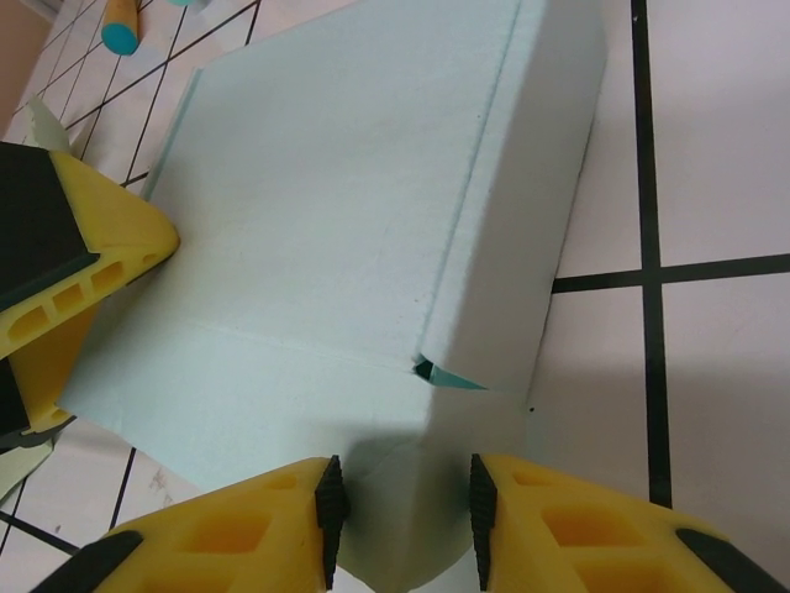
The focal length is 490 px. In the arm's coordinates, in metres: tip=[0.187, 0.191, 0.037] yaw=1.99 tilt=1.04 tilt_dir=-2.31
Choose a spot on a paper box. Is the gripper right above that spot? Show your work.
Paper box: pixel (365, 173)
Spot straight below the gripper: (405, 481)
Gap right in the picture ≈ -0.002 m
Gap up in the picture ≈ 0.068 m
Picture right, in the arm's axes = (cos(yaw), sin(yaw)) = (cos(1.99), sin(1.99)) = (-0.407, 0.913)
Picture up, in the arm's axes = (-sin(yaw), cos(yaw)) = (-0.913, -0.407)
Move = gap right × picture right + gap up × picture up = -0.002 × (-0.407, 0.913) + 0.068 × (-0.913, -0.407) = (-0.061, -0.030) m
New position = tip + move = (0.187, 0.191) + (-0.061, -0.030) = (0.126, 0.161) m
Length of the move = √((-0.061)² + (-0.030)²) = 0.068 m
Lined up (within 0.02 m)? 0.068 ≥ 0.02, so no
